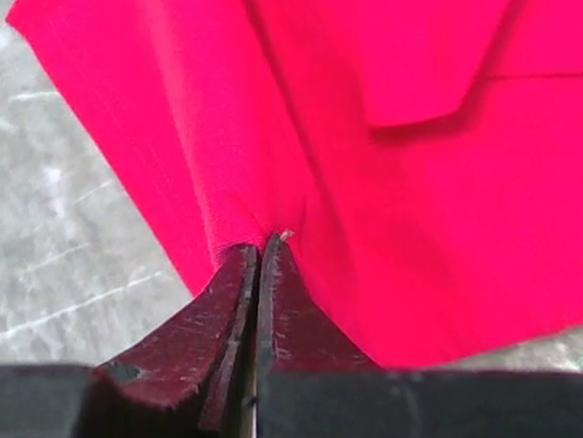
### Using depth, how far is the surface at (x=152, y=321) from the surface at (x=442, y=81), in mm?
About 149 mm.

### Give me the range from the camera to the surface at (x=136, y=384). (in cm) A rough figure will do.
About 7 cm.

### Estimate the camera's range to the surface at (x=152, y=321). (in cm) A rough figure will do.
About 26 cm.

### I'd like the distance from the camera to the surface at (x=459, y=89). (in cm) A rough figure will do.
About 21 cm.

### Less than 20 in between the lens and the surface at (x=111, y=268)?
Yep.

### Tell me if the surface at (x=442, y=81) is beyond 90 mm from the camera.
Yep.

